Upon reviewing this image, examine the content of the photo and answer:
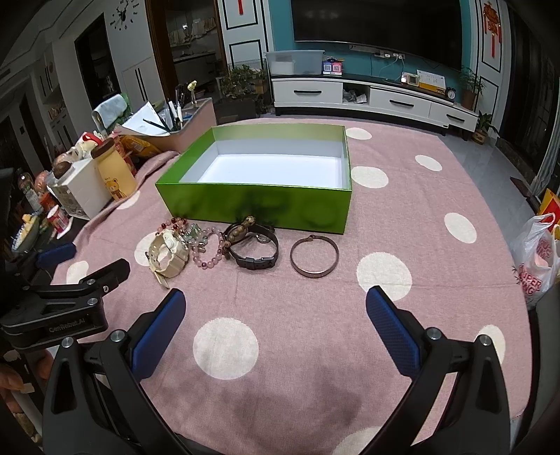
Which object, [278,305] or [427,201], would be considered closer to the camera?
[278,305]

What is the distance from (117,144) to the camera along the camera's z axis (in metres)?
0.40

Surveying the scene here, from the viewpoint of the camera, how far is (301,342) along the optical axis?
19.4cm

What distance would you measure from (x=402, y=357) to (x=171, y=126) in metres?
0.63

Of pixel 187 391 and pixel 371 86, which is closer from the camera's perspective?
pixel 187 391

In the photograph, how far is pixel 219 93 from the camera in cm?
296.2

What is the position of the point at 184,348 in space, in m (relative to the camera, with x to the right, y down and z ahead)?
(-0.102, 0.133, 0.193)

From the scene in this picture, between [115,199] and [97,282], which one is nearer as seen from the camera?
[97,282]

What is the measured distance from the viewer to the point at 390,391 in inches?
5.58

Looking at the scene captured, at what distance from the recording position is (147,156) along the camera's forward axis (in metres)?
0.49

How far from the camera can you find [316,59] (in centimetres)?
135.3

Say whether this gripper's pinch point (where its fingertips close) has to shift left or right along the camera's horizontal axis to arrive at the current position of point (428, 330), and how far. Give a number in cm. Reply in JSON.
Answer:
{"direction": "right", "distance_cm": 5.9}

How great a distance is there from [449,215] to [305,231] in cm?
26.1

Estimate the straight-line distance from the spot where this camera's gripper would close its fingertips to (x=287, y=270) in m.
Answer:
0.13

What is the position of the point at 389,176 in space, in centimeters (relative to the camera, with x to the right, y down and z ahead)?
(21.2, -9.6, 36.1)

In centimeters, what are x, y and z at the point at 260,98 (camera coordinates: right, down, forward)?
(-15.4, -117.9, 171.3)

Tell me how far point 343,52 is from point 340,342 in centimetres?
221.6

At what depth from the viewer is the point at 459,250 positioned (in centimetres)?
23.5

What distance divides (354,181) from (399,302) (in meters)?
0.22

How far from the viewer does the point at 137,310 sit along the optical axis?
22.5 cm

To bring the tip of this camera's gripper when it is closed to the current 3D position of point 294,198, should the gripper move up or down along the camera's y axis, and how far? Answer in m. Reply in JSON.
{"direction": "up", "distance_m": 0.070}

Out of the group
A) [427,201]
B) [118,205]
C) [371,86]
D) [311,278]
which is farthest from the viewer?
[371,86]

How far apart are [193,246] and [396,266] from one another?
268 millimetres

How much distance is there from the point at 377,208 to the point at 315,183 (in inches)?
4.40

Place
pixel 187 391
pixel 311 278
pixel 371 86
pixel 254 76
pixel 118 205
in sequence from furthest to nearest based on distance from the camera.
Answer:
pixel 254 76 > pixel 371 86 > pixel 118 205 > pixel 311 278 > pixel 187 391

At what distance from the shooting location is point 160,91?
201.4 centimetres

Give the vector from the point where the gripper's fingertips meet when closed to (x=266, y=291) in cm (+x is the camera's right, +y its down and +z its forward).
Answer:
(-1.3, 3.6, 10.8)
